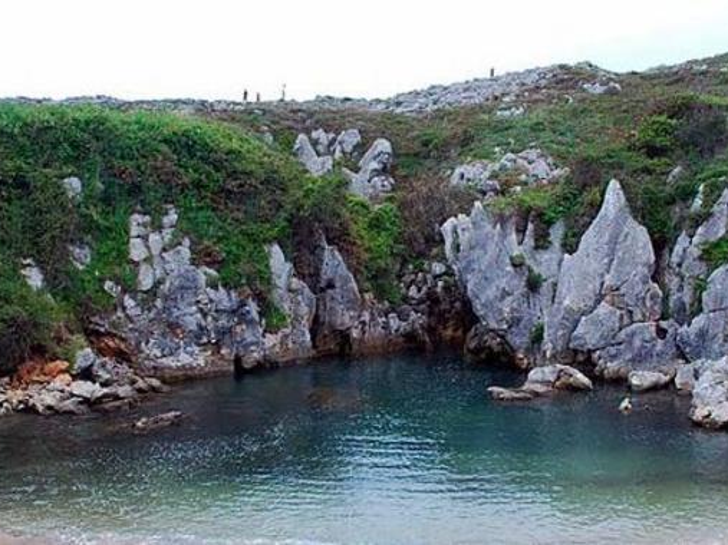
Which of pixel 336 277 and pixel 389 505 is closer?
pixel 389 505

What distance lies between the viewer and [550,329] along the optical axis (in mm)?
48606

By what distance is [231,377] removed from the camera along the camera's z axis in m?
48.3

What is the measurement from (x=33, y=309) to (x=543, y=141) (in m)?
42.8

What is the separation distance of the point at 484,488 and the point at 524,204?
27.5 m

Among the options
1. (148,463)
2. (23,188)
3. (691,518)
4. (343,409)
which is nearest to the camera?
(691,518)

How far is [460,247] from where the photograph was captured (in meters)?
55.6

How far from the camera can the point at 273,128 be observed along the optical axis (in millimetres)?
78103

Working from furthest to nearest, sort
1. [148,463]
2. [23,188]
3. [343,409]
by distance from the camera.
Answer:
1. [23,188]
2. [343,409]
3. [148,463]

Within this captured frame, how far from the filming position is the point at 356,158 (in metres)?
75.9

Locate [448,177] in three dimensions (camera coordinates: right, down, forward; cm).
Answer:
(627, -707, 6997)

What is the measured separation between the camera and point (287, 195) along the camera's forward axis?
185 feet

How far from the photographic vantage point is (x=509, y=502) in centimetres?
2728

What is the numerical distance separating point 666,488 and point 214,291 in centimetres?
2879

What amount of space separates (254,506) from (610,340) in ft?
81.6

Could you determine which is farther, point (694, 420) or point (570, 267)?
point (570, 267)

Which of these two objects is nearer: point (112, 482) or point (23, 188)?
point (112, 482)

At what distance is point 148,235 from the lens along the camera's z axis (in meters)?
51.2

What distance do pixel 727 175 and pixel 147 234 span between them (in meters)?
30.7

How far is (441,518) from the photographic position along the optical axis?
26.0m

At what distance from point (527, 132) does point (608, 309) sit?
30.8 meters

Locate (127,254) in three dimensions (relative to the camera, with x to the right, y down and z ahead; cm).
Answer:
(-1250, -95, 4997)

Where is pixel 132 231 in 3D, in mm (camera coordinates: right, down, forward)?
(-12429, -2201, 50910)
